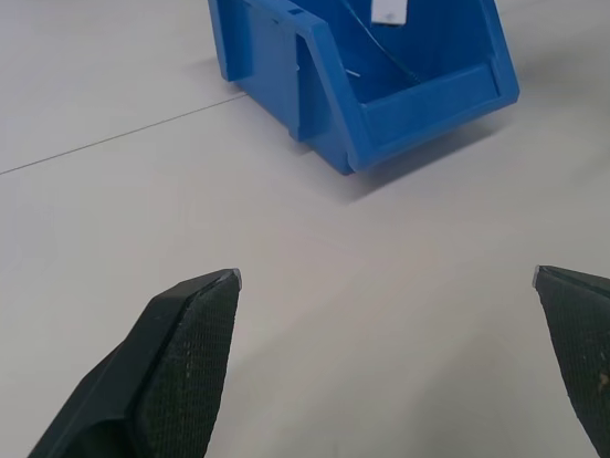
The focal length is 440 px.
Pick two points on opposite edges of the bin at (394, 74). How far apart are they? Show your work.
Actual size ≈ 19.7 cm
Opposite edges: (222, 74), (515, 74)
Size in the image = 515 − 222 = 293 px
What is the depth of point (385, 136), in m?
0.233
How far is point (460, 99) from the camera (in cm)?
25.7
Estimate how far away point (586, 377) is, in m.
0.080
